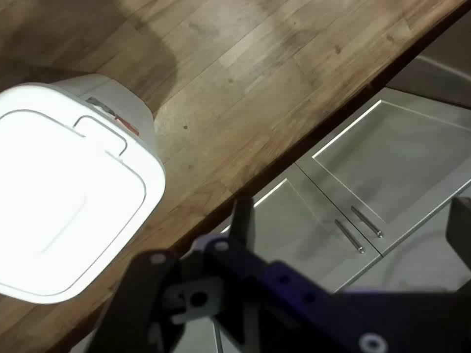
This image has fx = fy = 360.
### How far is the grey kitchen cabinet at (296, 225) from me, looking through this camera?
100.3 cm

